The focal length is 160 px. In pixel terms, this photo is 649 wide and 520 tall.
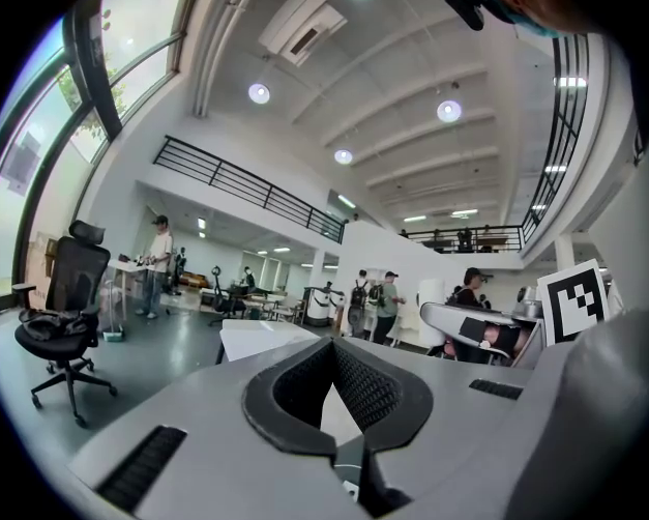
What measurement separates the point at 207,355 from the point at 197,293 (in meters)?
4.360

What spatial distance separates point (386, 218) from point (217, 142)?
7.525 metres

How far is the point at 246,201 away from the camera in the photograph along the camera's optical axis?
3.509m

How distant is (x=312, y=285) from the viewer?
4872 mm

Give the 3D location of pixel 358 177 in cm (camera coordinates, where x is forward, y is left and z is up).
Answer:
(620.3, -145.0, 354.5)

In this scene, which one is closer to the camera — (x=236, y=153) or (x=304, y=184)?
(x=236, y=153)

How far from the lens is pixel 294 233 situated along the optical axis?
437.5 centimetres

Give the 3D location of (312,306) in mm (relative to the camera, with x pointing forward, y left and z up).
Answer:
(4021, 329, -1214)

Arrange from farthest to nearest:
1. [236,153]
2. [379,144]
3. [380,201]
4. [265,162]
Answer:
[380,201], [379,144], [265,162], [236,153]

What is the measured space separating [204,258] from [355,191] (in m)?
6.981

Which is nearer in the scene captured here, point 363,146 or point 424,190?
point 363,146

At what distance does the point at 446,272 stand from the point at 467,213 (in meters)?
5.252

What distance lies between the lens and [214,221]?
166.71 inches

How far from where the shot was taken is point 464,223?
237.44 inches

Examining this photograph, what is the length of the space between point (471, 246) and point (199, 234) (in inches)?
397.28

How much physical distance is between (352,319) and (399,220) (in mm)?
6577

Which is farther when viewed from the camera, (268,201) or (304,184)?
(304,184)

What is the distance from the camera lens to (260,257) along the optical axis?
7.299 metres

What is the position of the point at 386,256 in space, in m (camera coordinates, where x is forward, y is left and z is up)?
(4.117, -1.701, 0.102)

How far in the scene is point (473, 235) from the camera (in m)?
3.918

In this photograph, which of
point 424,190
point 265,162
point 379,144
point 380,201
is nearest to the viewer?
point 265,162

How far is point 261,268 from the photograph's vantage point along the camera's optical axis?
7.339m

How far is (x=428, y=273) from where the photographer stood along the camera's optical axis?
3.311m
